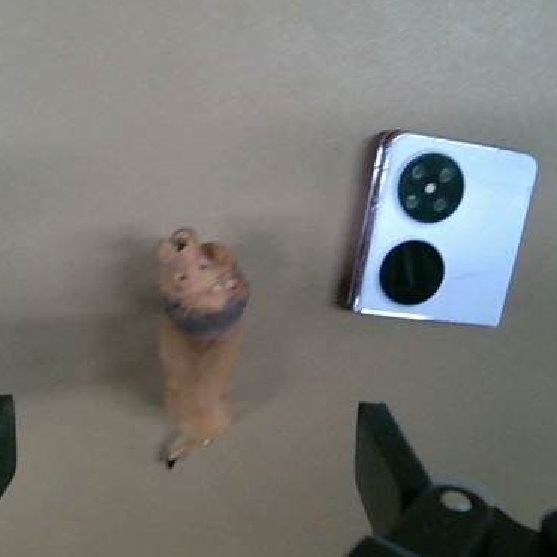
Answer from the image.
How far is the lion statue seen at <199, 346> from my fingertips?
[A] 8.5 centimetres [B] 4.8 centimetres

B

